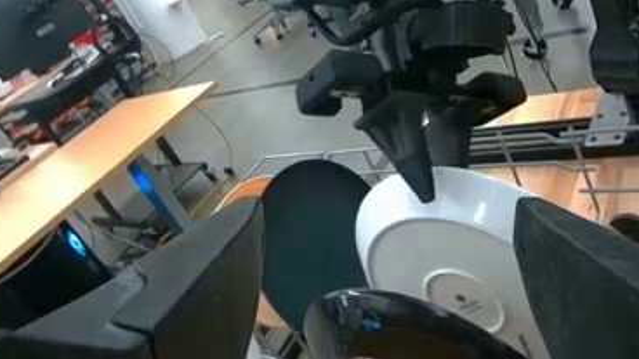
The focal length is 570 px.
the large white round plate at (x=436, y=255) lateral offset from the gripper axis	6.2 cm right
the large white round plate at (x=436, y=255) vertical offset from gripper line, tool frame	18.8 cm down
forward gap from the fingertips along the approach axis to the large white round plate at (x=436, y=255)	27.3 cm
